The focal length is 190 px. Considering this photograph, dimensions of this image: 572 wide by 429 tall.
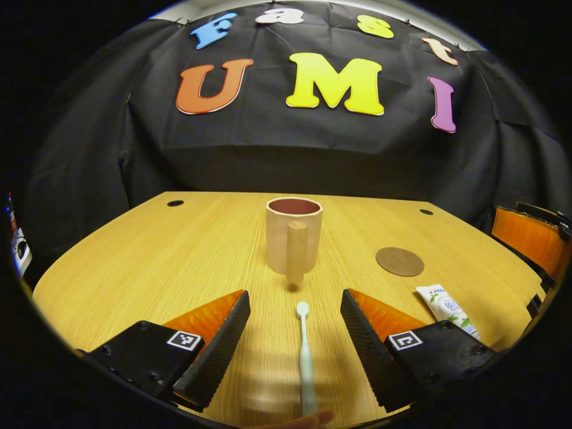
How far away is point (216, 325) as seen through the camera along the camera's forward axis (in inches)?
3.51

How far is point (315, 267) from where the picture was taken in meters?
0.26

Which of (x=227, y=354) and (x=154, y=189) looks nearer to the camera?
(x=227, y=354)

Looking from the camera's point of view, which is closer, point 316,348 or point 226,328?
point 226,328

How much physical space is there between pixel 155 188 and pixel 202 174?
25.0 cm

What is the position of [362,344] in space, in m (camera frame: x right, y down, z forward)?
(0.043, 0.086, 0.079)

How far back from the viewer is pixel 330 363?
0.379 feet

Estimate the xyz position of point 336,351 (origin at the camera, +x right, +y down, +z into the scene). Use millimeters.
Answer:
(45, 144, 129)

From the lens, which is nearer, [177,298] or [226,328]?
[226,328]

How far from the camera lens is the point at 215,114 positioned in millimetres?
532

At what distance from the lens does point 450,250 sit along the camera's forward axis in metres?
0.28

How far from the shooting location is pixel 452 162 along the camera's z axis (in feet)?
1.63

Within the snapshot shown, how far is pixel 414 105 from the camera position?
454mm

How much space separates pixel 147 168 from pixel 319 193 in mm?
693

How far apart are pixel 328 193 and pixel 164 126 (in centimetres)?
68.1

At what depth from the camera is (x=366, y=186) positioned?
0.59m

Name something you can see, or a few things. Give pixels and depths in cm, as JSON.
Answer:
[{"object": "mug", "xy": [292, 235], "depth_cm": 19.0}]

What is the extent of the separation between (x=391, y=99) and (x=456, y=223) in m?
0.51
